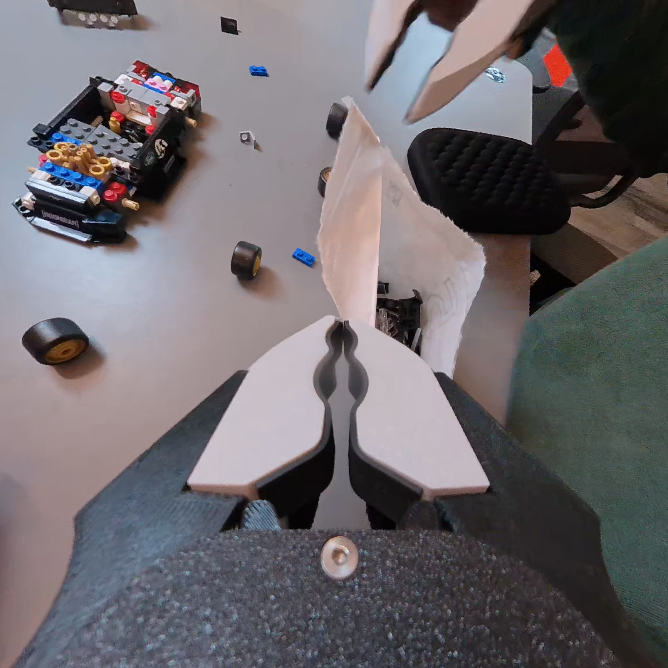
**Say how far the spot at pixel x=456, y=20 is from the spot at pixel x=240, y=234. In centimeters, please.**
20.6 cm.

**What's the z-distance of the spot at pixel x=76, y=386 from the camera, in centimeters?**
17.6 cm.

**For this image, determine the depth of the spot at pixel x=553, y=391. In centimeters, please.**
20.2 cm.

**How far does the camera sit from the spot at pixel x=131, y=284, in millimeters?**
206 mm.

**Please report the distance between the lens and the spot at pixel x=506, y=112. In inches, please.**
16.4 in.

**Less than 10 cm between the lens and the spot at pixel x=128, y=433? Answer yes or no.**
No.

